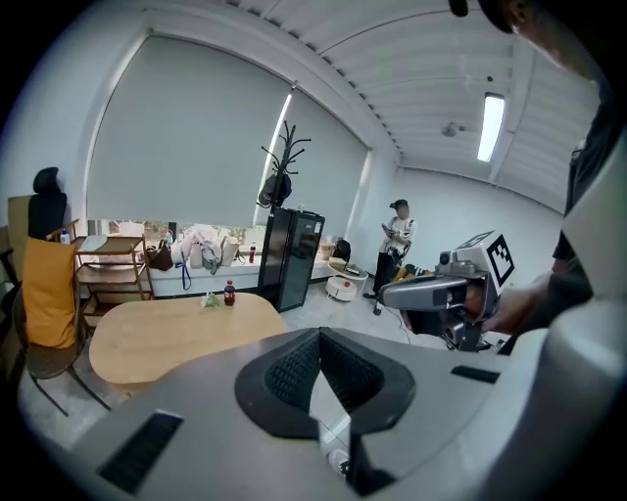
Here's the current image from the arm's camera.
real distance the point at (375, 318) to the point at (205, 179) (feet) = 8.2
the point at (316, 146) camera depth (feet) = 5.6
the point at (205, 179) or the point at (375, 318) farther away = point at (375, 318)
camera-nearest of the point at (354, 313) and the point at (201, 149) = point at (201, 149)
closer to viewer the point at (409, 325) vs the point at (361, 196) = point at (409, 325)
